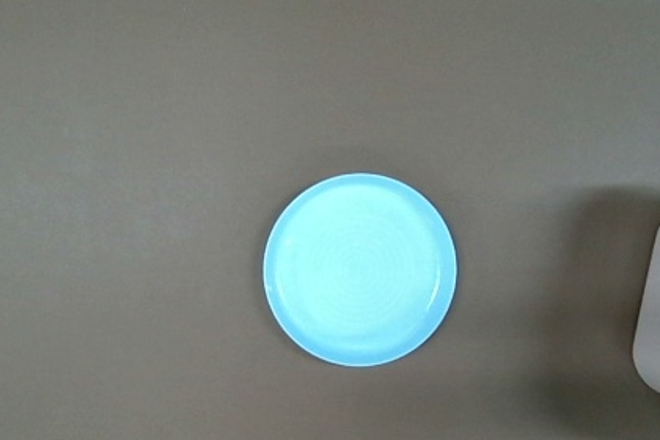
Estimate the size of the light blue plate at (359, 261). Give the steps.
Real size ≈ 18.5 cm
Edge pixels: (274, 313), (445, 227)
Size in the image = √((445 - 274)² + (313 - 227)²) = 191 px
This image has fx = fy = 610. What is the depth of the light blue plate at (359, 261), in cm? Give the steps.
Depth = focal length × real size / size in the image = 610 × 18.5 / 191 = 59.1 cm
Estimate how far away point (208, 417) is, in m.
0.62
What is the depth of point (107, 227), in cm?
60.3
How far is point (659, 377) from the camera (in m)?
0.55
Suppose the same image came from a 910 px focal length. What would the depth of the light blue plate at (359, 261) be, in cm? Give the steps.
Depth = focal length × real size / size in the image = 910 × 18.5 / 191 = 88.1 cm
